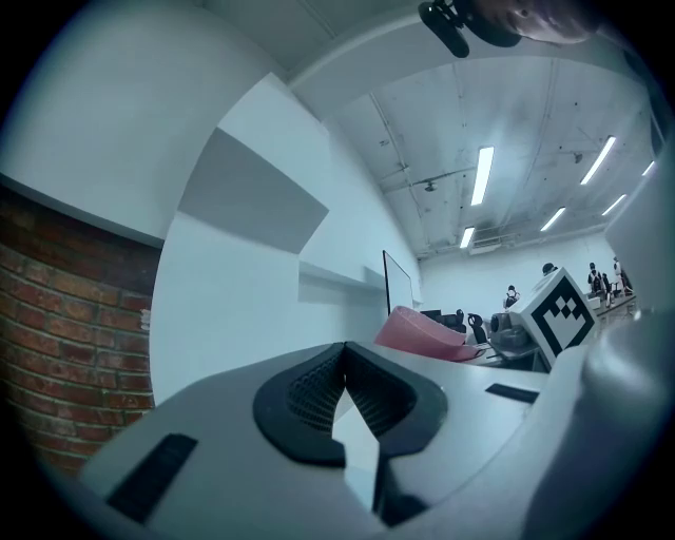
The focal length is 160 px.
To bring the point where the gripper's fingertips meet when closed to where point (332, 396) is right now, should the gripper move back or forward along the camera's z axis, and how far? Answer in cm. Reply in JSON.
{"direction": "back", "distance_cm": 2.0}

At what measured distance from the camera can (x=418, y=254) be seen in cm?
541.5

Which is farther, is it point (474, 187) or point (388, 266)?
point (474, 187)

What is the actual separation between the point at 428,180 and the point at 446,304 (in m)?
4.637

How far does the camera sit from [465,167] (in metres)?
1.909

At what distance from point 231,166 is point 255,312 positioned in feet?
1.227

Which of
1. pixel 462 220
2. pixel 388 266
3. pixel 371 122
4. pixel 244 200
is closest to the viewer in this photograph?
pixel 244 200

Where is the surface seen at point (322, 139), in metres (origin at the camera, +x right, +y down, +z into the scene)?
(-0.077, -0.573, 0.601)

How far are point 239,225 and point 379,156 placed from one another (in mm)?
2074

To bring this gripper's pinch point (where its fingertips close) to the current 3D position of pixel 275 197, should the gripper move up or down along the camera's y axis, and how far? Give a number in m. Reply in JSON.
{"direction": "up", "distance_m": 0.244}

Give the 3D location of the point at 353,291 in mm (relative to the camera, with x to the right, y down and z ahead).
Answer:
(121, 205, 1303)

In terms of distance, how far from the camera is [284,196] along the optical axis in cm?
41.2

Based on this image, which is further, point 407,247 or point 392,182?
point 407,247

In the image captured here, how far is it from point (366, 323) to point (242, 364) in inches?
47.47

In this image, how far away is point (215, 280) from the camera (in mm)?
326

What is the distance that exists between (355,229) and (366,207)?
1.661 feet

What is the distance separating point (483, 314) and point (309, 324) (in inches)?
244.11

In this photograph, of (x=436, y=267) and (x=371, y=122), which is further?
(x=436, y=267)

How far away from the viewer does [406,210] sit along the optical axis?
3061 mm

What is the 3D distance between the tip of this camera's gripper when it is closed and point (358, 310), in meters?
1.246

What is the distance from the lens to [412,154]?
1866 millimetres

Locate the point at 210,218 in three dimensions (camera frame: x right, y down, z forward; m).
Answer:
(-0.323, -0.121, 0.326)

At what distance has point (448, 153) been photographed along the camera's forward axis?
174.8cm

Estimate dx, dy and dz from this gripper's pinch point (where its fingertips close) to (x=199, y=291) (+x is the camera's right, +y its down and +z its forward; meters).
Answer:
(-0.324, 0.003, 0.181)

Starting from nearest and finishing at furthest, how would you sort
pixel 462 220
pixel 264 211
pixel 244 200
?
pixel 244 200 < pixel 264 211 < pixel 462 220

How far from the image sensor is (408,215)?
3.248m

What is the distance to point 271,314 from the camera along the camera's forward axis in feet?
1.441
